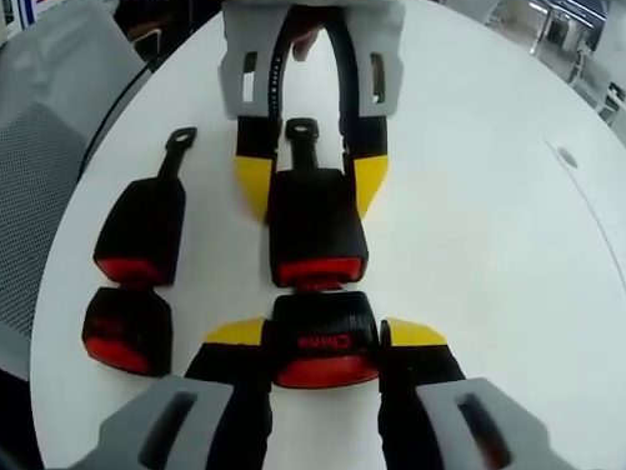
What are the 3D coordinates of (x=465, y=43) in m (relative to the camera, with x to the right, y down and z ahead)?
(0.363, -0.444, 0.426)

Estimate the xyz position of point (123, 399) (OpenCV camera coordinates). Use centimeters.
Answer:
(-11.2, 10.1, 10.4)

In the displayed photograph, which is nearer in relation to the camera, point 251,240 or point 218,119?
point 251,240

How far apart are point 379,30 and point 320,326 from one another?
14.5 cm

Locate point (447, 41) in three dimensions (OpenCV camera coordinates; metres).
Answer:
(0.297, -0.414, 0.409)

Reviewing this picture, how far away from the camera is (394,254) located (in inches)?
6.63

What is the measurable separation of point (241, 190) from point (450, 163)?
18.4 centimetres

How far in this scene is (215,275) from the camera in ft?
0.508

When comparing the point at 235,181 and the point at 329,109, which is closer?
the point at 235,181

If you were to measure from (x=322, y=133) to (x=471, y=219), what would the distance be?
14.7 centimetres

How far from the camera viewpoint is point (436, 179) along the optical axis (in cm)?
20.4

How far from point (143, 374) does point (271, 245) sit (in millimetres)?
102

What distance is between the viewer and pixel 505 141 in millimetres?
241

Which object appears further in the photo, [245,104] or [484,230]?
[484,230]

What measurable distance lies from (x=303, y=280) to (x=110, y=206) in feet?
0.578

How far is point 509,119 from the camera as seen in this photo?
0.266 m

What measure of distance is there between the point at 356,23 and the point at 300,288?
0.456ft

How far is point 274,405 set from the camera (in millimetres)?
117

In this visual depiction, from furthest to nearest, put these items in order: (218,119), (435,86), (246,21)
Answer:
(435,86)
(218,119)
(246,21)

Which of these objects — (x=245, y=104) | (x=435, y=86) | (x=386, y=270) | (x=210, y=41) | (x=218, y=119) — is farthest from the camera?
(x=210, y=41)

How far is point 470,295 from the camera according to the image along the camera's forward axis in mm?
153

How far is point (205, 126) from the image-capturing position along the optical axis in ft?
0.749

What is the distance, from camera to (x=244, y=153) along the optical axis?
5.27 inches
